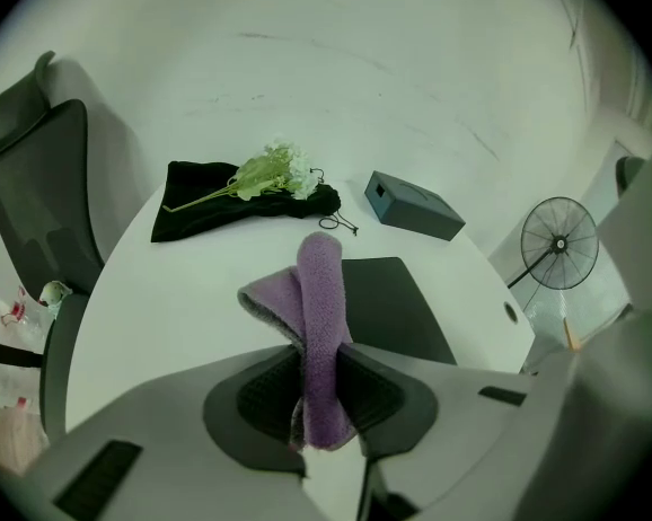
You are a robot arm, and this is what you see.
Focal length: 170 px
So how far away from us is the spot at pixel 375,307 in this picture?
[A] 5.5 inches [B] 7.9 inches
B

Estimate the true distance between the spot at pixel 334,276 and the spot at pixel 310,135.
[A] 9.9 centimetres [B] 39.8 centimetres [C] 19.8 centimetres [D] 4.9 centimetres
B

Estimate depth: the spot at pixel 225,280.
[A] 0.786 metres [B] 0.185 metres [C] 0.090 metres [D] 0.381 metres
B

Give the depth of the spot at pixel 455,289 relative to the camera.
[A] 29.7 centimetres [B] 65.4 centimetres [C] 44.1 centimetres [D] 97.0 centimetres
A

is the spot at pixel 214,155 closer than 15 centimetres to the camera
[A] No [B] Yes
A

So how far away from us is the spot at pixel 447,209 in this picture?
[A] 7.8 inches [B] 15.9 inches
B

